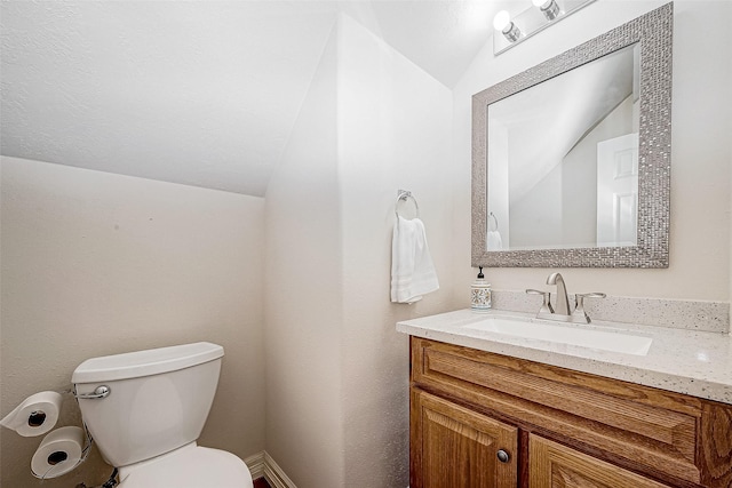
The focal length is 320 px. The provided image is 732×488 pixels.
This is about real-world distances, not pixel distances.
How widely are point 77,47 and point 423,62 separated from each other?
1282 millimetres

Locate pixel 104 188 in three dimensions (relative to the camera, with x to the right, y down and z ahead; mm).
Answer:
(-1079, -231, 1304)

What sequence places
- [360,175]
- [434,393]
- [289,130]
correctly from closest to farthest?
1. [434,393]
2. [360,175]
3. [289,130]

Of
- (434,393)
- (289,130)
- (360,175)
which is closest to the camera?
(434,393)

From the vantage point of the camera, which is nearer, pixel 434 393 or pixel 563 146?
pixel 434 393

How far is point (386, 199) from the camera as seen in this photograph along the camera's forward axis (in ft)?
4.28

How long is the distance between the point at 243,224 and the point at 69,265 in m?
0.70

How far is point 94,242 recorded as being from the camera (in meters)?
1.28

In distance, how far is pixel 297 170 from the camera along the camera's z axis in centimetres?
141

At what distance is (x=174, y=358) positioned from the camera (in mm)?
1197

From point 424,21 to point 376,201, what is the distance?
2.62 ft

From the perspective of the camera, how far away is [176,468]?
1.06m

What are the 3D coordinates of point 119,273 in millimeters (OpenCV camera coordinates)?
(-1034, 125, 1324)

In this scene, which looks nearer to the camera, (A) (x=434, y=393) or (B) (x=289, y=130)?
(A) (x=434, y=393)

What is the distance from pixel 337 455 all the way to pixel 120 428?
0.75m

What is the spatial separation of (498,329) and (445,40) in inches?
49.9

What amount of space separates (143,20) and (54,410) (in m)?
1.28

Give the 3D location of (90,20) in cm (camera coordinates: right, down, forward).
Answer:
(-84, -68, 96)

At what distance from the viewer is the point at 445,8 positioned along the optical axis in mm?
1318

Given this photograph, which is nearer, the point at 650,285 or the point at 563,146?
the point at 650,285

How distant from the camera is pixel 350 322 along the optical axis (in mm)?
1175

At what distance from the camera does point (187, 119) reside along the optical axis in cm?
127

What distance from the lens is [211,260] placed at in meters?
1.56
